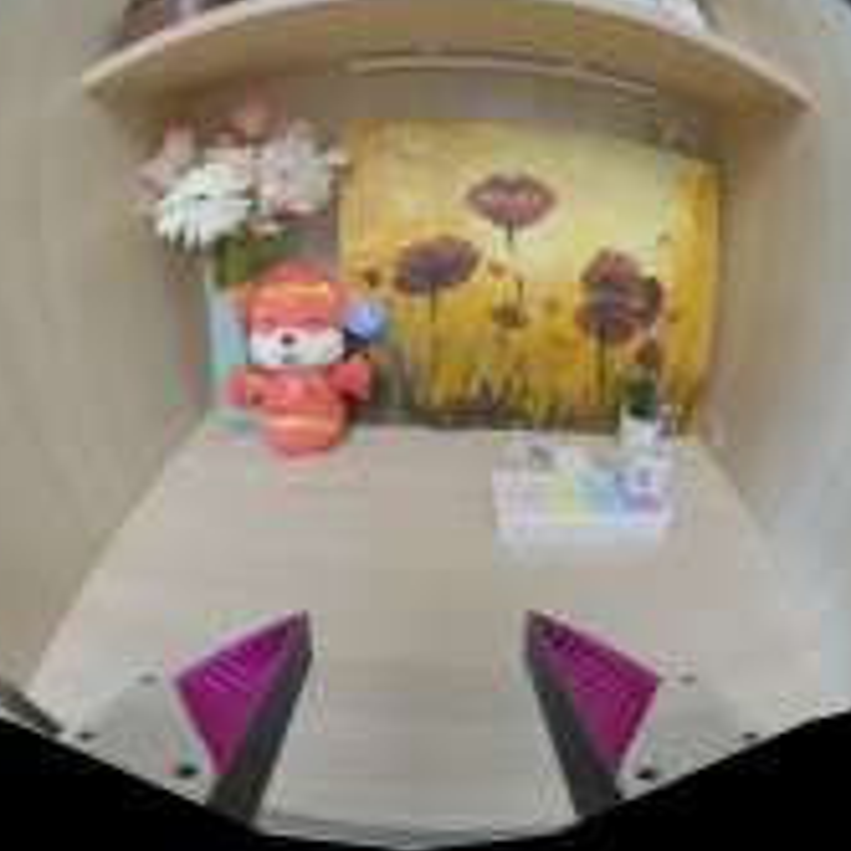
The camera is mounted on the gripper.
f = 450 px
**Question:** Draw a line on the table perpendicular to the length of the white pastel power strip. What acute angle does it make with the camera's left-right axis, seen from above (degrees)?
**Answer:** ~88°

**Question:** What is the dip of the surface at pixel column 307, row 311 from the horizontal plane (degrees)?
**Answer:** ~59°

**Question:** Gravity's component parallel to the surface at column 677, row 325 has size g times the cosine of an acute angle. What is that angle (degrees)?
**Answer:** ~11°

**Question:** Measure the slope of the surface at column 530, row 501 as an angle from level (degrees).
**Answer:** ~1°

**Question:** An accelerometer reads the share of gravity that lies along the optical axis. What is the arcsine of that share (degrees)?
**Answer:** ~31°

